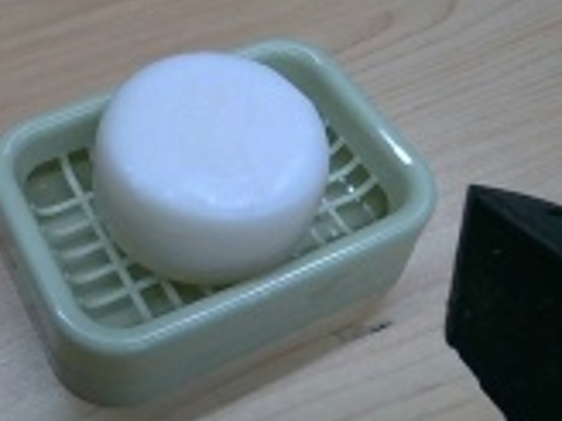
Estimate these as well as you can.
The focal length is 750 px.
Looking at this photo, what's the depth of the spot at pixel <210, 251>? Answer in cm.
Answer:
19.5 centimetres
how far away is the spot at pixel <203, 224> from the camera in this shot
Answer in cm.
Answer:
19.0 centimetres
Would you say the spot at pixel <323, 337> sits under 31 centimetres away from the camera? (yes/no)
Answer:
Yes
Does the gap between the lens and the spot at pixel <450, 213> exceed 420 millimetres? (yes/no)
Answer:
No
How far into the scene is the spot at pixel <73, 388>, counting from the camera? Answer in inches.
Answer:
8.0 inches
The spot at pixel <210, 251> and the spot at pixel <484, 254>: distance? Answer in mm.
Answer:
105 millimetres
